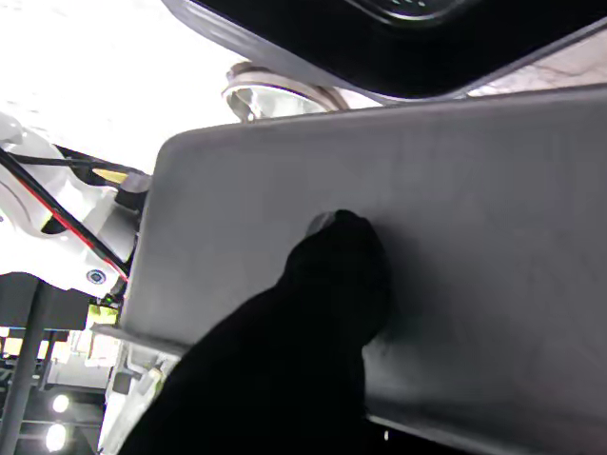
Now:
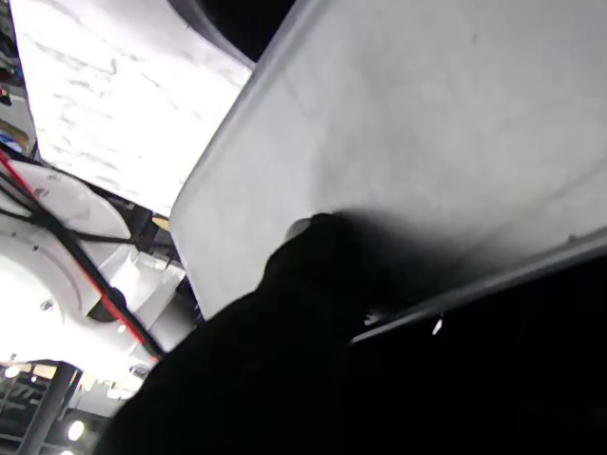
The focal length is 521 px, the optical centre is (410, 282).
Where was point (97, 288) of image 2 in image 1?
[45, 205]
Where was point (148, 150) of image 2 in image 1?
[72, 89]
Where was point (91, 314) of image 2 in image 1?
[44, 229]
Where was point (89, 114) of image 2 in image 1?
[4, 57]
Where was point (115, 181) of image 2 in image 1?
[45, 129]
